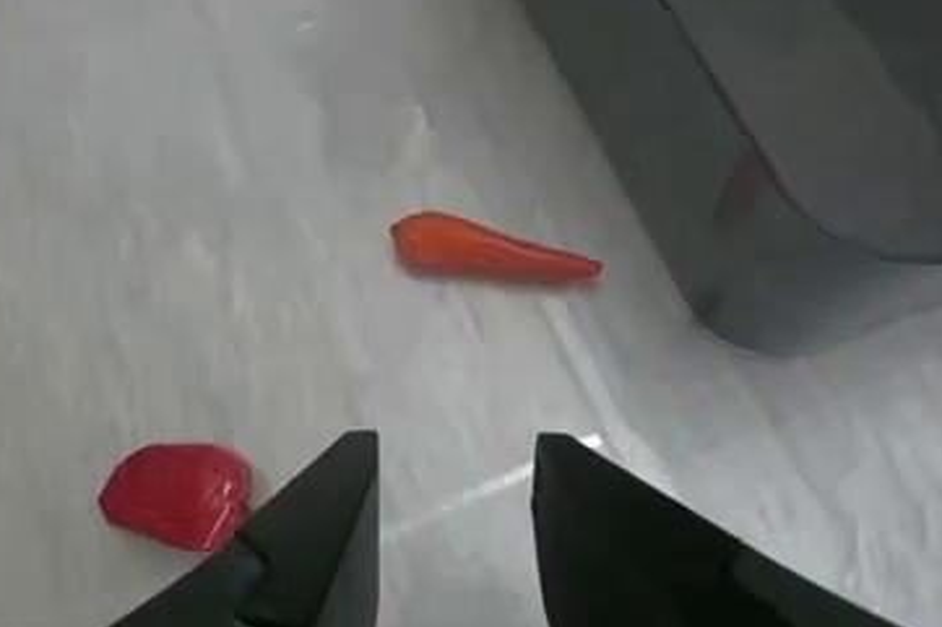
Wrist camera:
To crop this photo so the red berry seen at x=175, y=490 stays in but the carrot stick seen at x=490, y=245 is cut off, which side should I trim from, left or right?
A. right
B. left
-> A.
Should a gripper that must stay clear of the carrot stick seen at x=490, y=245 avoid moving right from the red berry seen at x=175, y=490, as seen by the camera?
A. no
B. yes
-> B.
